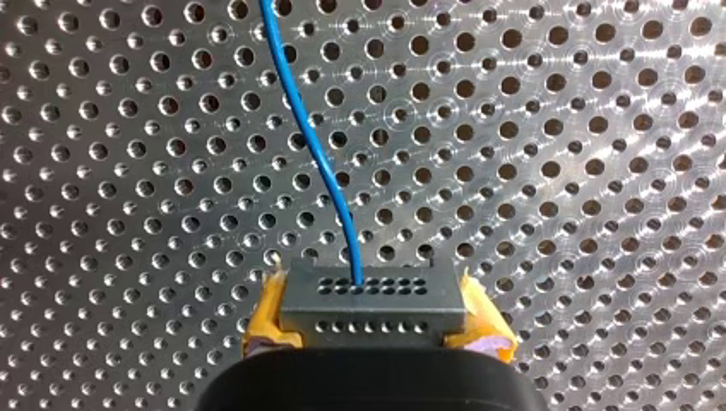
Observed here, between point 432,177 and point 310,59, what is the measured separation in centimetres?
8.0

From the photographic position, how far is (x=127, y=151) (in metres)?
0.257

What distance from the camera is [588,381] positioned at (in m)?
0.284

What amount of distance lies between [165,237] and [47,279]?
0.251 ft

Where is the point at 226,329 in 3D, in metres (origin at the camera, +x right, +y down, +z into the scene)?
(-0.077, 0.061, 0.288)

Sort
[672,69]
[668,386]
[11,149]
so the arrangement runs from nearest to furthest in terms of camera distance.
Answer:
[672,69], [11,149], [668,386]

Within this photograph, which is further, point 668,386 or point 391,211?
point 668,386

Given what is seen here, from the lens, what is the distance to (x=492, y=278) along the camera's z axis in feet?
0.876

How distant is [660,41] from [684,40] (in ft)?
0.033

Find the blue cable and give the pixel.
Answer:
(317,154)

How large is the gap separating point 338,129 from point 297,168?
0.029 meters

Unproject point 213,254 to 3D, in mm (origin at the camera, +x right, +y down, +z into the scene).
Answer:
(-80, 18, 273)

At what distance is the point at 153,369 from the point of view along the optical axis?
29.9cm

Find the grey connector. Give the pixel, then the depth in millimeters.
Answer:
[374,295], 117 millimeters

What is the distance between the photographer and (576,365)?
0.921ft

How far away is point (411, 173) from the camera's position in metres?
0.252

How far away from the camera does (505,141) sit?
24.4 cm

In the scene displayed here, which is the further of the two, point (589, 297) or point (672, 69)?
point (589, 297)

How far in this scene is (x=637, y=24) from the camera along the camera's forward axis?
22.4 cm
